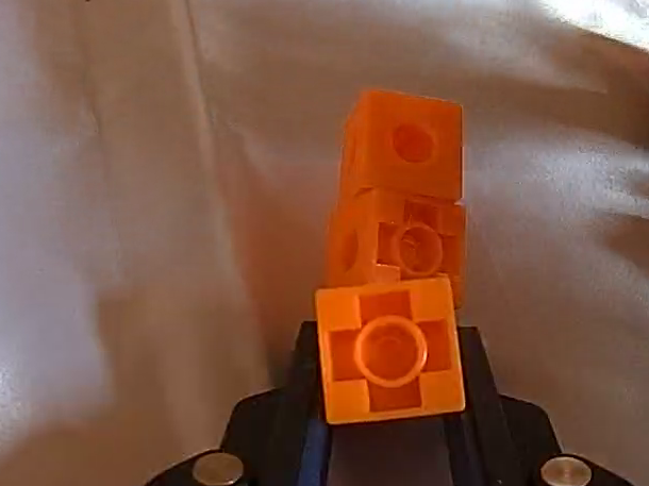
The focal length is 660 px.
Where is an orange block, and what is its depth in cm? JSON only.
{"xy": [388, 336], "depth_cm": 9.3}
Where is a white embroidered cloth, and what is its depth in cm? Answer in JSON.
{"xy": [69, 44], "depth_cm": 17.1}
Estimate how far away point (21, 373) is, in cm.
11.0
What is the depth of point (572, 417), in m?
0.120
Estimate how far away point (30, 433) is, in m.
0.103
